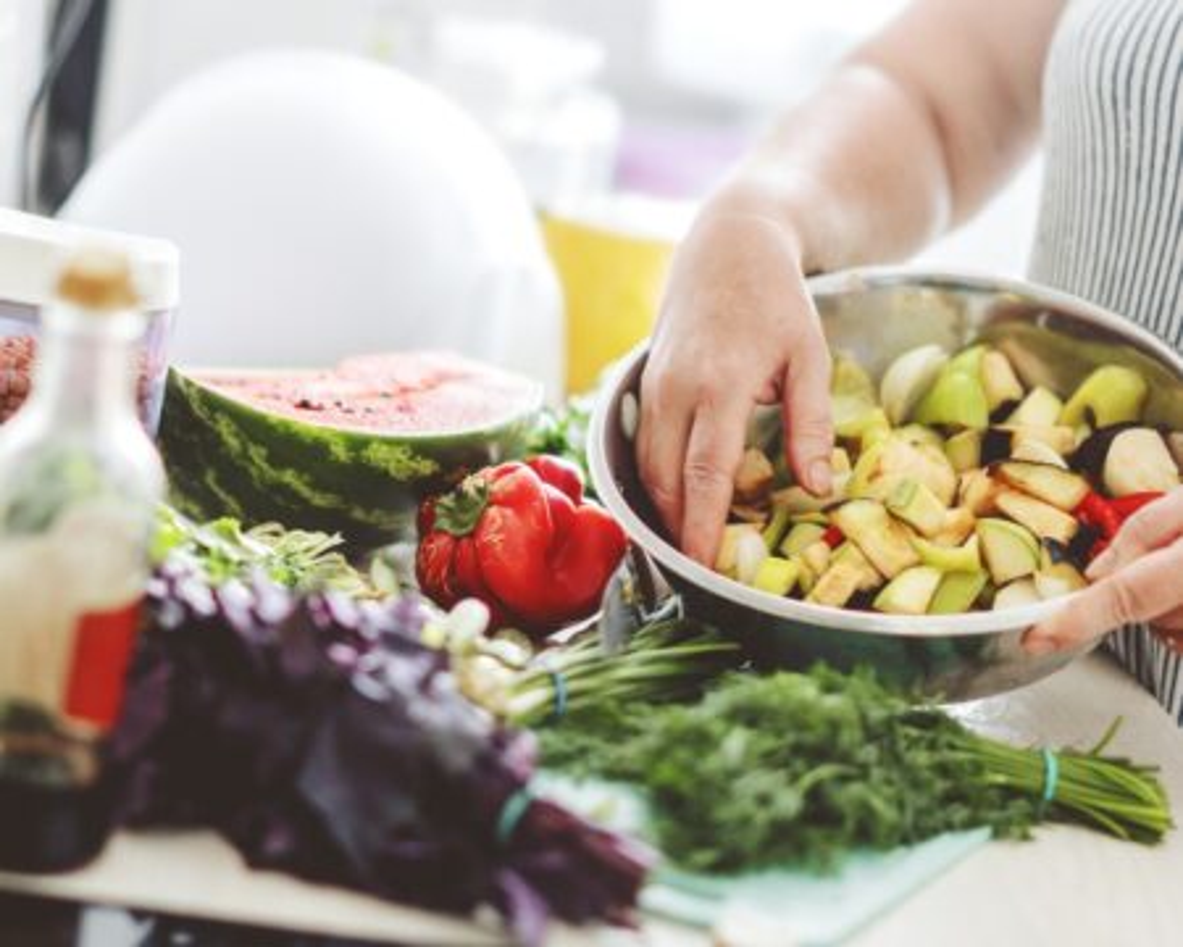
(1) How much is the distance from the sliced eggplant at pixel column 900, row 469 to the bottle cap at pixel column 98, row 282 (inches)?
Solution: 18.9
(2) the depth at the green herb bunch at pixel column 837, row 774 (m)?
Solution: 1.196
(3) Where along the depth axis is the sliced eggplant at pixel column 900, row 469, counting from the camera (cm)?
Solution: 138.3
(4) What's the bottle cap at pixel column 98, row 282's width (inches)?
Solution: 1.1
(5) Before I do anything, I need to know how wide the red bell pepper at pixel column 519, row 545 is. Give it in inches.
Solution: 3.2
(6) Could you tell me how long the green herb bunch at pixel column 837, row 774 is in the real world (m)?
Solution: 0.261
